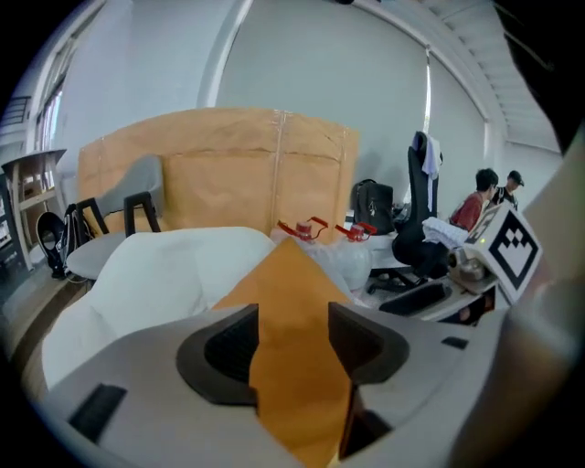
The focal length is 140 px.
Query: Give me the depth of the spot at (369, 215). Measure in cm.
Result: roughly 88.0 centimetres
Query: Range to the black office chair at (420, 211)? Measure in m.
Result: roughly 0.583 metres
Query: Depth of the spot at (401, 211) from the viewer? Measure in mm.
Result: roughly 1046 millimetres
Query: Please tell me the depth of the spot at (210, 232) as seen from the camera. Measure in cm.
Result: roughly 28.6 centimetres
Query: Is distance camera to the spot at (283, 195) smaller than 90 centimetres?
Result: yes
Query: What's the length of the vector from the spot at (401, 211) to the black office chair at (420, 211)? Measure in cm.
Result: roughly 54.9 centimetres
